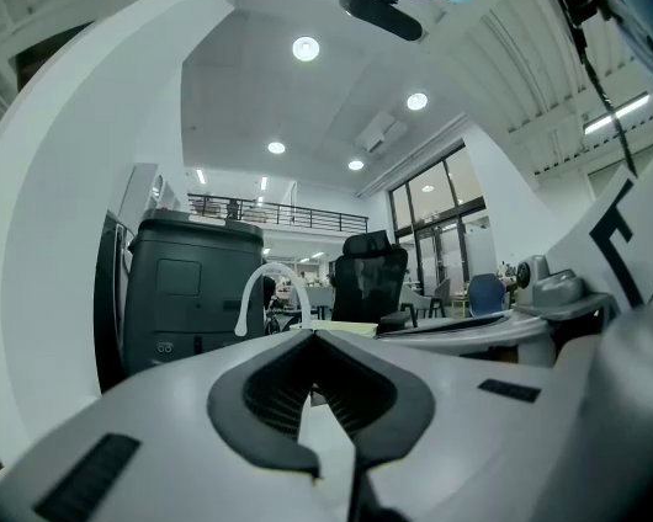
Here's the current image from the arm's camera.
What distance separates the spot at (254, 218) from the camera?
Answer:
538.2 cm
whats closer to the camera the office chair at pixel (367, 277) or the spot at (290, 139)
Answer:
the office chair at pixel (367, 277)
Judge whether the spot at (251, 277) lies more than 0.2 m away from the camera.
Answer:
yes
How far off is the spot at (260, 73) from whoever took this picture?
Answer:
258.3 cm
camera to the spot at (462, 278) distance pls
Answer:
416.1 cm
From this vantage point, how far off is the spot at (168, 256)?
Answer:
50.9 cm
